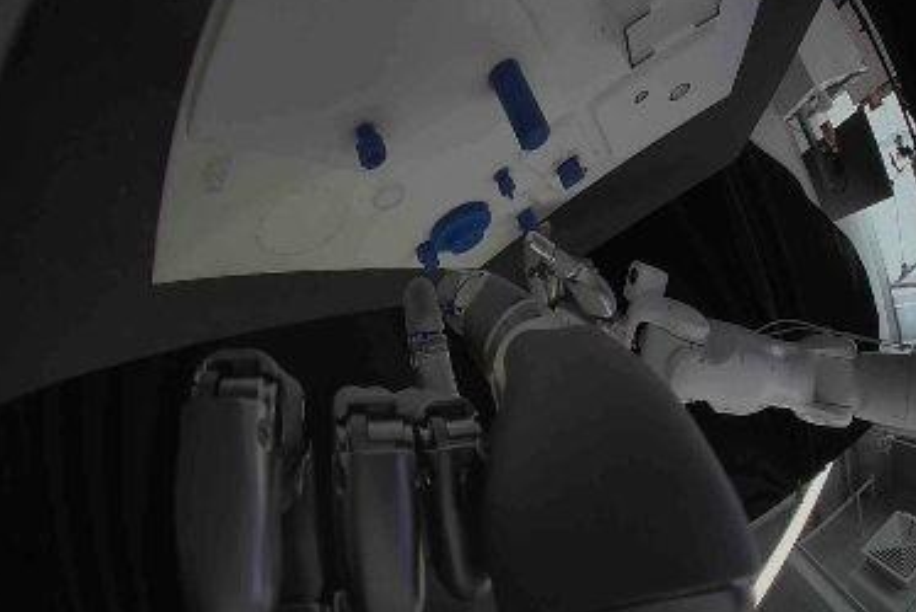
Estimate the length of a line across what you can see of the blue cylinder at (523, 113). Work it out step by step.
True span ~ 4.0 cm
Opposite edges: (500, 65), (539, 145)
Span in pixels = sqrt((539 - 500)**2 + (145 - 65)**2) = 89 px
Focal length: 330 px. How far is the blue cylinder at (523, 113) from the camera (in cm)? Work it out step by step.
Depth = focal length * true span / span in pixels = 330 * 4.0 / 89 = 14.8 cm
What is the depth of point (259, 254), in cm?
18.1
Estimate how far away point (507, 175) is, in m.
0.263
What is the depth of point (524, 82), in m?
0.143
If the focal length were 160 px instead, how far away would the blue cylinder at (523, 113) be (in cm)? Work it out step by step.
Depth = focal length * true span / span in pixels = 160 * 4.0 / 89 = 7.2 cm
